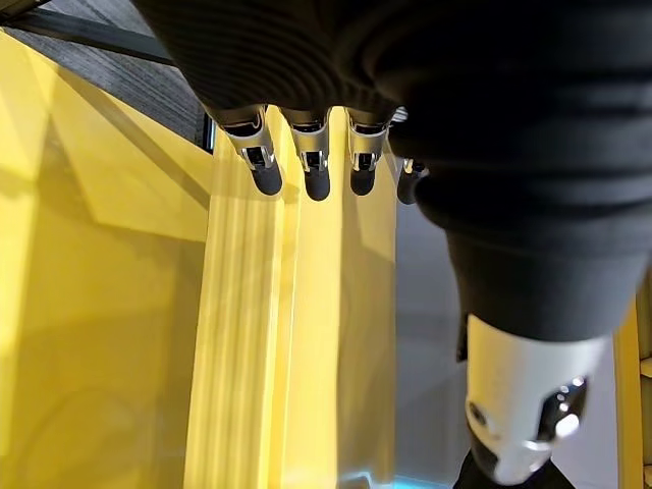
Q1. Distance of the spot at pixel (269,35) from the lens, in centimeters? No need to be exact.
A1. Roughly 6 cm from the viewpoint.

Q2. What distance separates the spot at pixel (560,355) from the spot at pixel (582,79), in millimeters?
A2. 48 mm or so.

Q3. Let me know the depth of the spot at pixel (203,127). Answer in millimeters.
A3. Roughly 811 mm from the viewpoint.

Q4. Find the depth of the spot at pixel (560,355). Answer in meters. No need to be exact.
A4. It's 0.06 m away.

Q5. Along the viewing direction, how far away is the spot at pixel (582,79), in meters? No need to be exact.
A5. Estimated at 0.04 m.

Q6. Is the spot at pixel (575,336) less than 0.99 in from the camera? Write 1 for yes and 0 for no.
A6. 0

